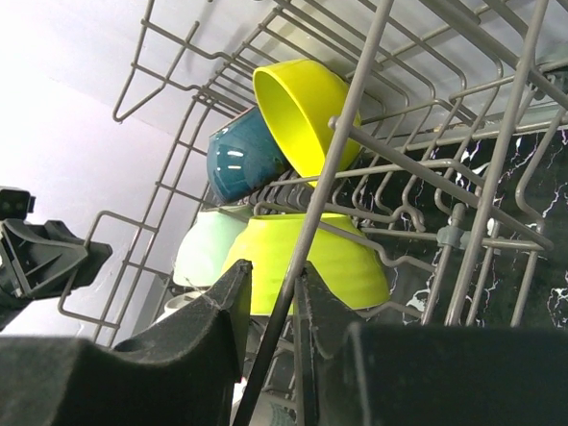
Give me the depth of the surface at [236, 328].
0.107 m.
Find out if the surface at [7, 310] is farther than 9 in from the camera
Yes.
